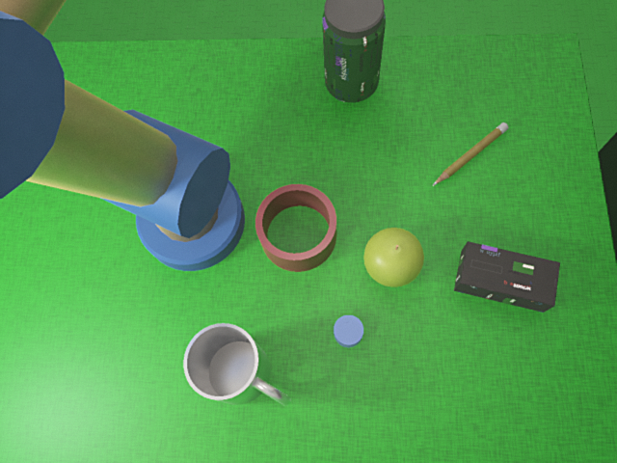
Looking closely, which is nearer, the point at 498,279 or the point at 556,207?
the point at 498,279

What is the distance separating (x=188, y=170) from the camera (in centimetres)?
50.4

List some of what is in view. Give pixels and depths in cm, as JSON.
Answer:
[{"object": "mug", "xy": [228, 367], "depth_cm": 62.3}, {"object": "cylinder", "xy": [348, 331], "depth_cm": 61.2}, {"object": "pen", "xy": [472, 152], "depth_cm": 68.8}]

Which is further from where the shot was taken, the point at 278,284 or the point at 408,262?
the point at 278,284

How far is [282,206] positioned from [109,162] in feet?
0.975

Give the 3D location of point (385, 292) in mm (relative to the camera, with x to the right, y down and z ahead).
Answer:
(88, 71, 646)

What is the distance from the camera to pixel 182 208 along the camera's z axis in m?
0.512

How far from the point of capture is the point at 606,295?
632mm

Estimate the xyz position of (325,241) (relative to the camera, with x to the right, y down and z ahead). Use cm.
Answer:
(1.9, 1.1, 62.0)

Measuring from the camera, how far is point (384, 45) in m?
0.760

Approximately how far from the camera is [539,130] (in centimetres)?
70.5

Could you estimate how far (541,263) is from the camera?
61.0 centimetres

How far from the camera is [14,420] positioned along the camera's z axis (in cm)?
61.9

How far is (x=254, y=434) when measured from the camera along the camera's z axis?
601 mm

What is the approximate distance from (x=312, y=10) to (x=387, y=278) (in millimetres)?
1562

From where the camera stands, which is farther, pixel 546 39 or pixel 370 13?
pixel 546 39

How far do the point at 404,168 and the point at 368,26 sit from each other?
0.179 m

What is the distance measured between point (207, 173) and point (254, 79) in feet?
0.879
